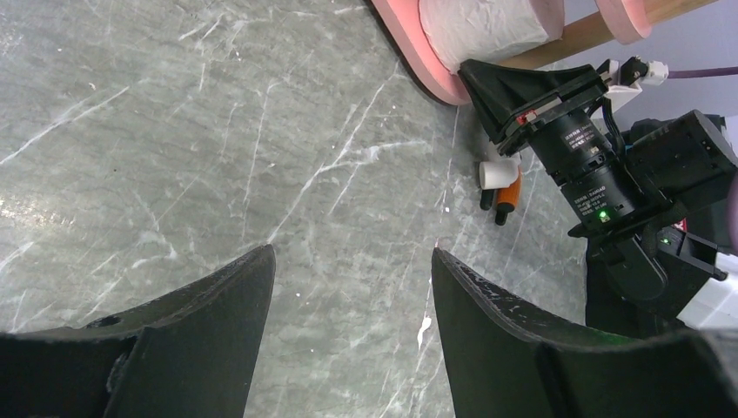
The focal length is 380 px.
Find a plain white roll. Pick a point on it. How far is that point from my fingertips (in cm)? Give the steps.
Where the fingertips would meet: at (352, 255), depth ~ 14.9 cm
Plain white roll: at (485, 30), depth ~ 34.9 cm
Forward = object depth - fingertip depth = 34.9 - 14.9 = 20.0 cm
Right of the fingertips ~ 11.6 cm
Down from the fingertips ~ -18.6 cm
Total distance = sqrt(forward**2 + right**2 + down**2) = sqrt(20.0**2 + 11.6**2 + (-18.6)**2) = 29.7 cm
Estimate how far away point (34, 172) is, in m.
0.189
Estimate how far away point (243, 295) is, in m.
0.111
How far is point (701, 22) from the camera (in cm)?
61.7
